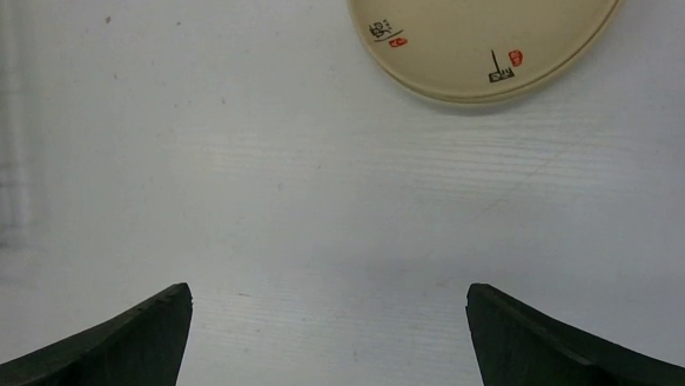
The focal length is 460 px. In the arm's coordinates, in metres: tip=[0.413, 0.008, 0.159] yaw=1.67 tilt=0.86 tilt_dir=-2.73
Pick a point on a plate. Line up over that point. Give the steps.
Plate: pixel (469, 20)
Going straight down, the gripper lands at: (415, 250)
Gap right in the picture ≈ 0.036 m
Gap up in the picture ≈ 0.141 m
Picture right, in the arm's axes = (cos(yaw), sin(yaw)) = (cos(1.67), sin(1.67)) = (-0.099, 0.995)
Picture up, in the arm's axes = (-sin(yaw), cos(yaw)) = (-0.995, -0.099)
Move = gap right · picture right + gap up · picture up = 0.036 · (-0.099, 0.995) + 0.141 · (-0.995, -0.099) = (-0.144, 0.022) m
Target = tip + move = (0.413, 0.008) + (-0.144, 0.022) = (0.269, 0.030) m
Length of the move = √((-0.144)² + 0.022²) = 0.146 m
Lined up to begin with (within 0.02 m)? 0.146 ≥ 0.02, so no
